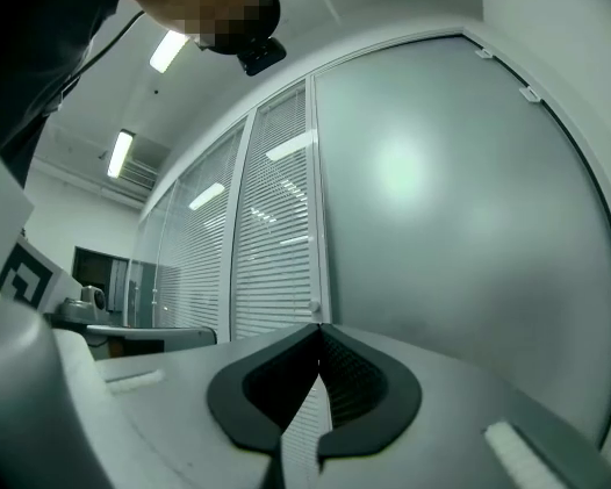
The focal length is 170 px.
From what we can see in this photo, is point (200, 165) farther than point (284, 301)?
Yes

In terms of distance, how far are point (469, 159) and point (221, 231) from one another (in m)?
0.941

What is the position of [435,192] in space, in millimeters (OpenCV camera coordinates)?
(305, -126, 343)

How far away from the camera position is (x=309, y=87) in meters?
0.683

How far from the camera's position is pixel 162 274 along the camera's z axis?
3.890 ft

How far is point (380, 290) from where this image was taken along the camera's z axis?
373mm

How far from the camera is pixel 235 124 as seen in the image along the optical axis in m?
1.007

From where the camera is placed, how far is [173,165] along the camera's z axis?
1.764 meters

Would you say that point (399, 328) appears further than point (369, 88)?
No

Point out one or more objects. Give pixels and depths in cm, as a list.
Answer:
- door [465, 207]: 29.7 cm

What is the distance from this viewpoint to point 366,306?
1.257ft

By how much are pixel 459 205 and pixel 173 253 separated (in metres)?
1.510

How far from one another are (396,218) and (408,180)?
0.358 feet

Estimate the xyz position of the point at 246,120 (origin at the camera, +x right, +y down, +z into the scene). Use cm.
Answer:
(-37.8, -76.7, 94.2)

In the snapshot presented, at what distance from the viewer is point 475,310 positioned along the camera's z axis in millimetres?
249

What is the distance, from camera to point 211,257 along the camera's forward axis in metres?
0.785

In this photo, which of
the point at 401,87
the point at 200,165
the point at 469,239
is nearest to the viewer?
the point at 469,239

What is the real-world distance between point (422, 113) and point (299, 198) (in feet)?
1.557
